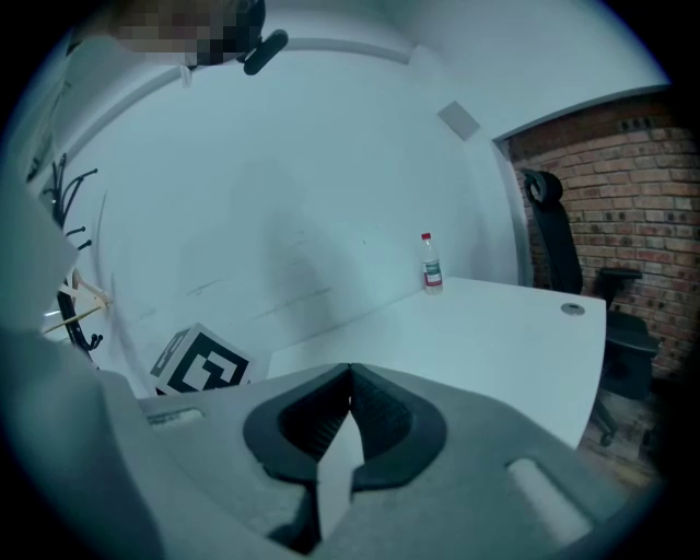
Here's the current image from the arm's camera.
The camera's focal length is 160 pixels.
Judging by eye, the spot at pixel (454, 230) is 0.731 m from the camera.
Looking at the spot at pixel (322, 282) and the spot at pixel (458, 205), the one further back is the spot at pixel (458, 205).
The spot at pixel (260, 156) is at a depth of 0.451 m.
Measured in 3D, the distance from the spot at pixel (260, 156) to the spot at pixel (325, 278) is 0.486 m.
Measured in 3D, the distance from the spot at pixel (454, 230) to the spot at pixel (458, 205) is 0.151 m.
